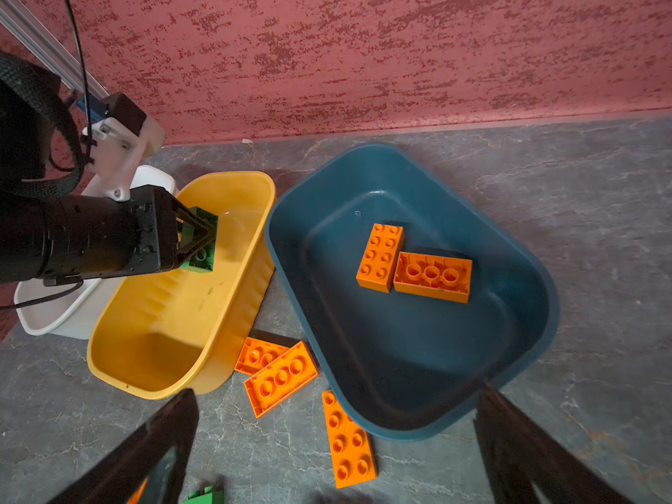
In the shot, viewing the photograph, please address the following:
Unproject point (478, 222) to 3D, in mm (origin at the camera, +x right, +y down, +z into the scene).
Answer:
(113, -22, 227)

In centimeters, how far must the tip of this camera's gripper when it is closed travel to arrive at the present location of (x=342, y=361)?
16.0

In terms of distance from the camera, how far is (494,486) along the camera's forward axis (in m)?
0.085

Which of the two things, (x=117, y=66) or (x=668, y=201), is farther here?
(x=117, y=66)

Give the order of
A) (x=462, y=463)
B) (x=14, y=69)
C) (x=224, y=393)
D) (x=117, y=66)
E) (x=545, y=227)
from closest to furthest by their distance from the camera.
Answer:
(x=14, y=69)
(x=462, y=463)
(x=545, y=227)
(x=224, y=393)
(x=117, y=66)

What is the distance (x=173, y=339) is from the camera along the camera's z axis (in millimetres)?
341

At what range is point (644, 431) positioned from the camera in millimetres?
189

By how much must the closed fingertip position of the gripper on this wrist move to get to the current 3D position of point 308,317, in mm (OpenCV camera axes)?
(-21, 2, 140)

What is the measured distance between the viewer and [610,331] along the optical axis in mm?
219

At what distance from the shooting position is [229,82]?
452 millimetres

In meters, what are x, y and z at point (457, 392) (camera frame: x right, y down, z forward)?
(0.095, 0.103, 0.225)

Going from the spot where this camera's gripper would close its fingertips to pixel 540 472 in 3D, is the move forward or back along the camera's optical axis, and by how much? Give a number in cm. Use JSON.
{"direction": "back", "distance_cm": 2.9}

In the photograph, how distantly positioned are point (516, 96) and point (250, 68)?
0.366 metres

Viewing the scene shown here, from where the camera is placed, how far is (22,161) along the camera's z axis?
15.0 cm

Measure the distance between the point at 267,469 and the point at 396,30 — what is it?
43.7 centimetres

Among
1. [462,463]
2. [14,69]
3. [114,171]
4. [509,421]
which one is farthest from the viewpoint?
[114,171]

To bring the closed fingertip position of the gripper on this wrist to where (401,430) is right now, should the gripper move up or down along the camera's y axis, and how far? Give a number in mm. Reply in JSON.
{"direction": "down", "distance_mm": 52}

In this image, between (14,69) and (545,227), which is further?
(545,227)

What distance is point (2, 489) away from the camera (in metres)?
0.317

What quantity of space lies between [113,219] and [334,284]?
200 mm

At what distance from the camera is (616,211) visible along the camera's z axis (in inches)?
10.18

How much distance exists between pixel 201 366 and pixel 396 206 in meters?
0.249

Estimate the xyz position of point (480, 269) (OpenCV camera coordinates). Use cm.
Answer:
(13.0, 1.4, 25.8)

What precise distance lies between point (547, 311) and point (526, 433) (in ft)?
0.455

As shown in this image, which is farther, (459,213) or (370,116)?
(370,116)

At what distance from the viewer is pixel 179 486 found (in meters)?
0.086

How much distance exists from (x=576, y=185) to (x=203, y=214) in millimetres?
384
